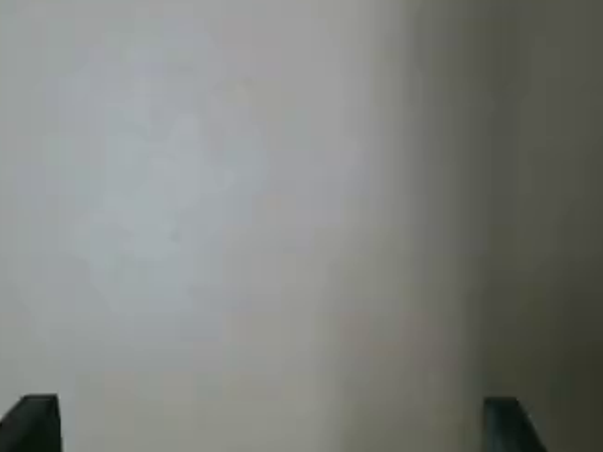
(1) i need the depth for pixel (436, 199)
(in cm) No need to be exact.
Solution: 62
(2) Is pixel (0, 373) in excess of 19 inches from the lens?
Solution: yes
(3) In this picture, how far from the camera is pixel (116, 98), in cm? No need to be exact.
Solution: 59
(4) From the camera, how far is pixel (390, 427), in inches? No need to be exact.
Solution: 27
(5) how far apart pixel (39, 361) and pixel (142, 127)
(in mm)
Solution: 242
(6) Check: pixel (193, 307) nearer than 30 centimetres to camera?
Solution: no
